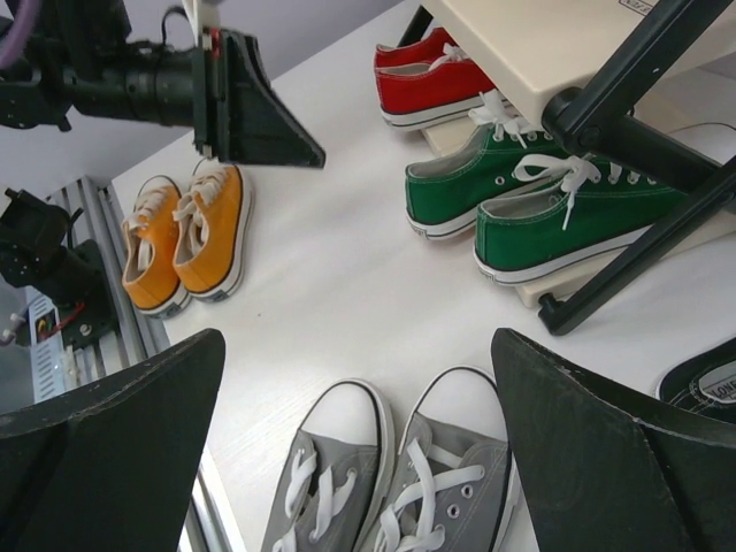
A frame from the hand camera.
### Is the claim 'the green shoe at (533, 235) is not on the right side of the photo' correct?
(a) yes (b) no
b

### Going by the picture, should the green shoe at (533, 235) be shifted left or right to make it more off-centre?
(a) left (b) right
b

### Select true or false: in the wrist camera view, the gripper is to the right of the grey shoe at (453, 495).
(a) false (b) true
a

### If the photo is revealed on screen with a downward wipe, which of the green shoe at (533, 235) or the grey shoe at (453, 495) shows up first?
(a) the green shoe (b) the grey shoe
a

